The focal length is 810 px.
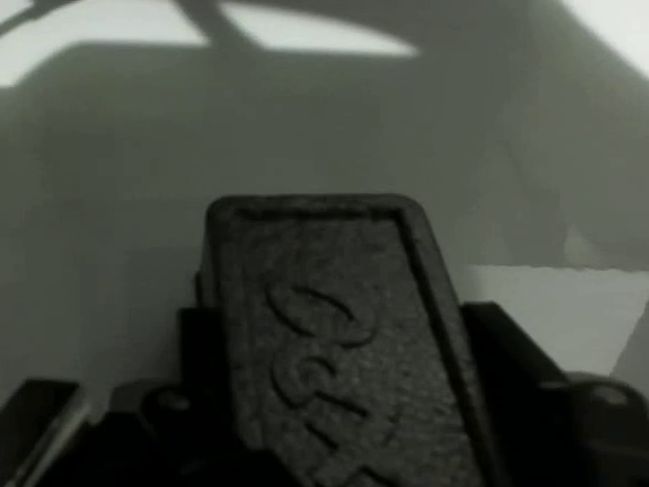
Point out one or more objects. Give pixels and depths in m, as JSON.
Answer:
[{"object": "grainy black block", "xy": [353, 373], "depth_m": 0.147}]

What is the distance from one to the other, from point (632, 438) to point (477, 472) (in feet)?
0.09

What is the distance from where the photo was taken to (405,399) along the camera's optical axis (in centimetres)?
14.4

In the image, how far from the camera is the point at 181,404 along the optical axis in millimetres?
119

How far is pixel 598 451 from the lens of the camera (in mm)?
110

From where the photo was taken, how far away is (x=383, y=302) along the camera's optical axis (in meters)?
0.16

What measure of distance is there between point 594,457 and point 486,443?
31 millimetres

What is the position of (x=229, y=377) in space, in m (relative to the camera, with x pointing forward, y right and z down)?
(0.142, -0.017, 0.024)

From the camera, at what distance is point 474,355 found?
6.37 inches

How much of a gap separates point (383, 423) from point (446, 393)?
1.4 centimetres

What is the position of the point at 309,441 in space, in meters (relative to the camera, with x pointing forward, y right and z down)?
(0.136, -0.003, 0.033)

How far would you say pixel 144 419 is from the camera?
0.12 metres

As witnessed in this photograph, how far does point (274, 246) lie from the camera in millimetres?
166

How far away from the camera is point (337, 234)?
0.564 feet
